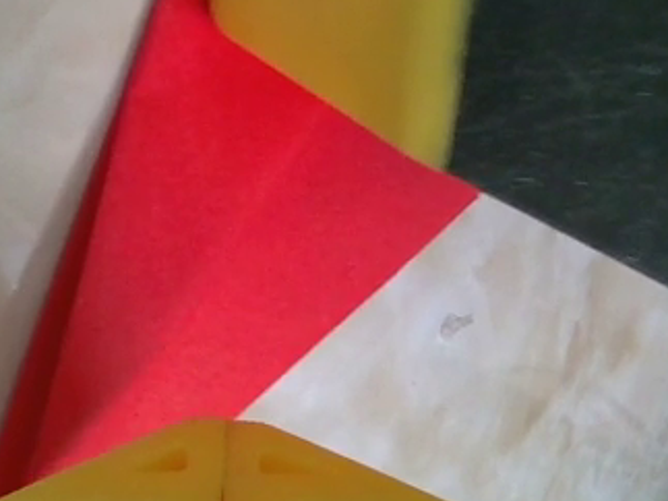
From the tips of the fingers, how far is it to the red sheet located at (243, 216)?
1. 0.9 in 2. 1.6 in
Answer:
2. 1.6 in
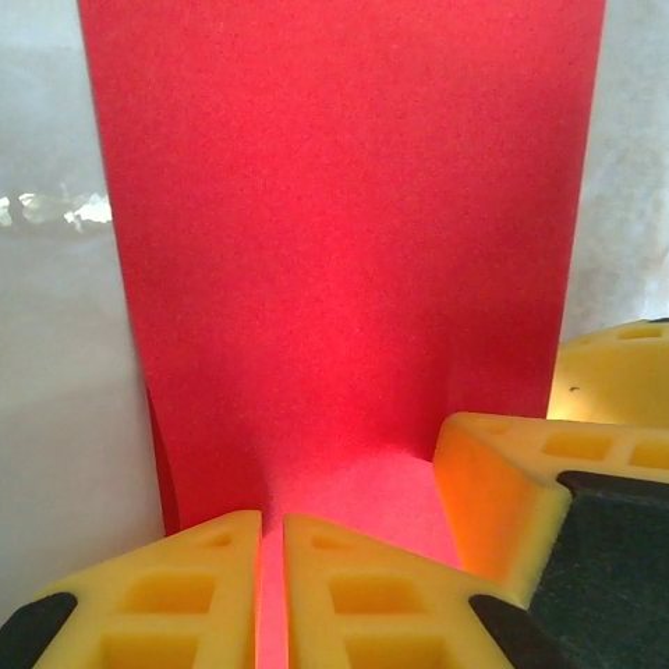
From the tips of the fingers, how far is it to the red sheet located at (344, 177)?
1. 1.5 in 2. 3.9 in 3. 6.2 in 4. 2.4 in
Answer:
4. 2.4 in
